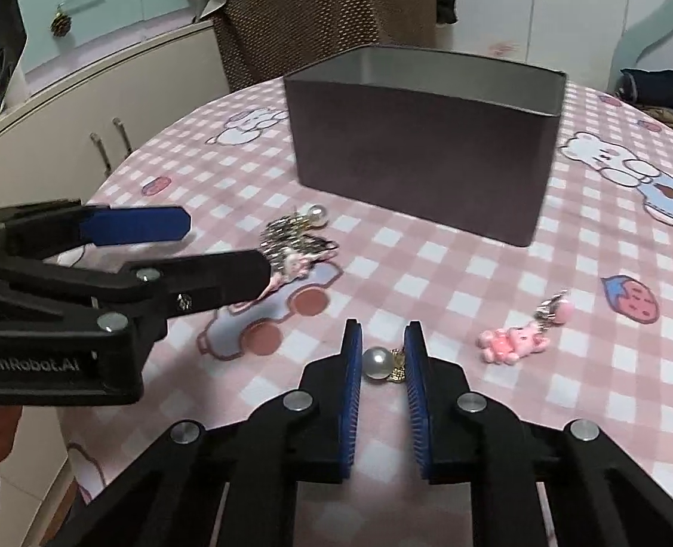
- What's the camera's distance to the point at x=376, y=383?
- Depth: 0.124 meters.
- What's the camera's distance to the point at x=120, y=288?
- Depth: 0.076 meters.
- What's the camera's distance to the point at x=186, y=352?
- Depth: 0.141 meters.
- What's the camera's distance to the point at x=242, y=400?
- Depth: 0.124 meters.
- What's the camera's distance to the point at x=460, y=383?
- Depth: 0.087 meters.
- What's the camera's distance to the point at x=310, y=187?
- Depth: 0.218 meters.
